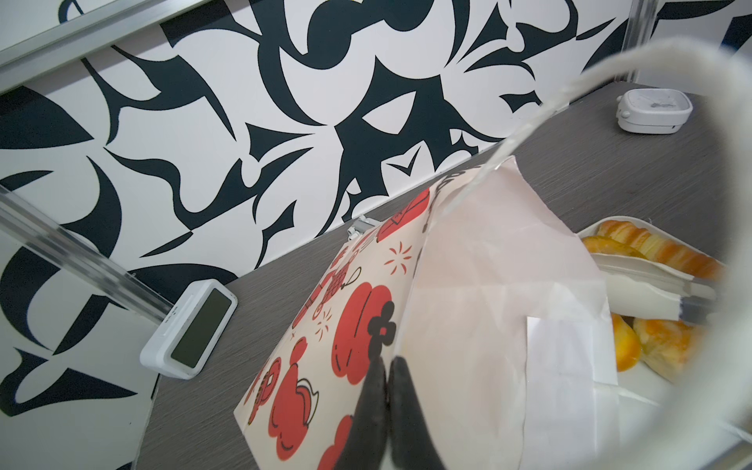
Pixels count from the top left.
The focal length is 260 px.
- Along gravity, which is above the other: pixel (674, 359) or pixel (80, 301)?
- Pixel (80, 301).
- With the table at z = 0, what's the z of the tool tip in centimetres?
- Approx. 24.5 cm.
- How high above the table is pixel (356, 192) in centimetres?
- Approx. 3.2 cm.
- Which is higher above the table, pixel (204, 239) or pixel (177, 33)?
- Pixel (177, 33).
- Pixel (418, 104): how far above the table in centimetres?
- Approx. 13.9 cm.
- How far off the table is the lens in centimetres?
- Approx. 34.2 cm.
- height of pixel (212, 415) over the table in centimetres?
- Approx. 0.0 cm.
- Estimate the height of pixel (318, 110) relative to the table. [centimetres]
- Approx. 20.7 cm.
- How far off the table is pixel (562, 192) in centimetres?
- Approx. 0.0 cm.
